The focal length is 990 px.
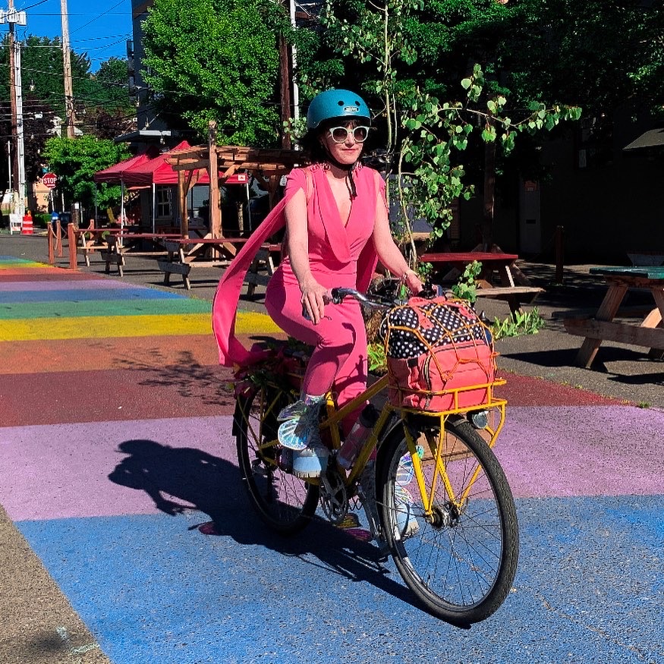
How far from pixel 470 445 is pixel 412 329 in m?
0.45

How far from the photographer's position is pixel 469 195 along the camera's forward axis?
763 cm

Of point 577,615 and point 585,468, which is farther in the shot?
point 585,468

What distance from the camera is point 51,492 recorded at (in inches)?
215

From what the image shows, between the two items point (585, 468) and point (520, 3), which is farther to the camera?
point (520, 3)

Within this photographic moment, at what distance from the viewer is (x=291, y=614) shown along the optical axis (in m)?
3.79

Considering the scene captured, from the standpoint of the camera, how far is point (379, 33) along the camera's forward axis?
7.77m

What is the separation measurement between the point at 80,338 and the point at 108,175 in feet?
61.9

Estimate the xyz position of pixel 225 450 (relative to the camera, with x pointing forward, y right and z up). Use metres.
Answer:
(6.29, -0.68, -0.75)

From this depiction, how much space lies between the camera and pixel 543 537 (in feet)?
15.1

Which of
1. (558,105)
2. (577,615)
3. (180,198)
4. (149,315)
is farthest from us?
(180,198)

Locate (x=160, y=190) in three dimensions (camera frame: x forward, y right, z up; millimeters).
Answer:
(43438, -7505, 6210)

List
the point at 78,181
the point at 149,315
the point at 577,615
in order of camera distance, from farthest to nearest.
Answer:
1. the point at 78,181
2. the point at 149,315
3. the point at 577,615

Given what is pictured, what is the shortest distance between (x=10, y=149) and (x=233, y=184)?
42.6 meters

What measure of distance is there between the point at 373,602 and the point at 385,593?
110 millimetres

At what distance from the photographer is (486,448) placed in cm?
339

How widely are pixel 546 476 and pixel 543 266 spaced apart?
17.2 meters

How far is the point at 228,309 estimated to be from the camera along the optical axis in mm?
4488

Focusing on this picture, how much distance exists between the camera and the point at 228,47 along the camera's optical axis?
30922 millimetres

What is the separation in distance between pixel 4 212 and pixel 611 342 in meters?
61.9

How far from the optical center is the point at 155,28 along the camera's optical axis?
3116 centimetres

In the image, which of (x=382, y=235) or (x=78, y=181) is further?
(x=78, y=181)

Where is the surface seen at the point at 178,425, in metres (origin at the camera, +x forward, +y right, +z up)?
(6.95, -1.07, -0.65)
